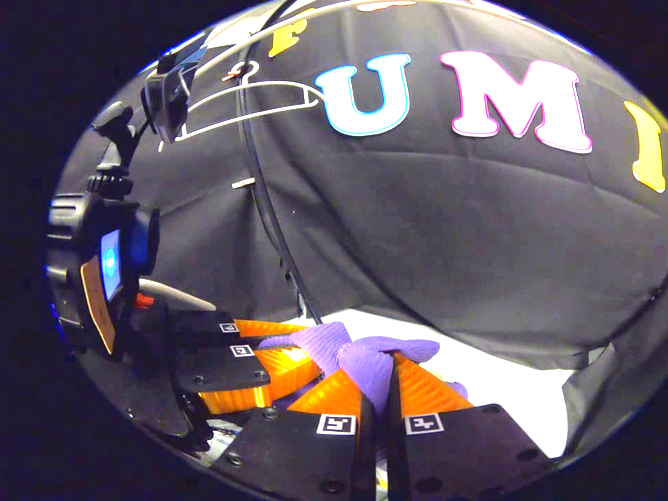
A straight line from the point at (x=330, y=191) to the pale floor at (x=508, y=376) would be 89.8 centimeters long.
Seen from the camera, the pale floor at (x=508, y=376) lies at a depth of 44.9 centimeters.
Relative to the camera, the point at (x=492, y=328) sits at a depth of 52.5 centimeters.
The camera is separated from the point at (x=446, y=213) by 46.3 centimeters.
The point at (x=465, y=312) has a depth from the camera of 56.3 centimeters.
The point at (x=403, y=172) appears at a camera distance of 47.4 centimeters.
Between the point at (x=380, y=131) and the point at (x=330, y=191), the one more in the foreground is the point at (x=380, y=131).
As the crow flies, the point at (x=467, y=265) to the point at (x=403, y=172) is 31.3 centimeters.
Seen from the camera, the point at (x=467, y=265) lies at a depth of 49.1 centimeters.
